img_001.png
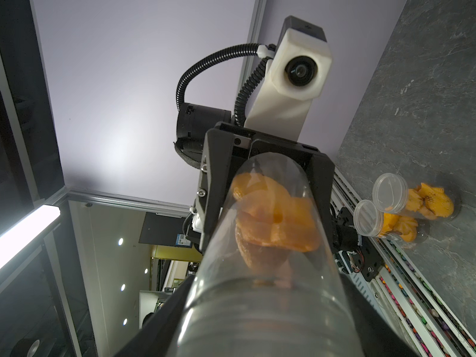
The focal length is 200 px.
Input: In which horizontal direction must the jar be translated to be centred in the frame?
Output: left
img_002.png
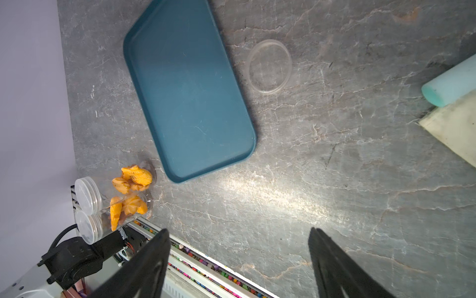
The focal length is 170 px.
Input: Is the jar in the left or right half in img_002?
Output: left
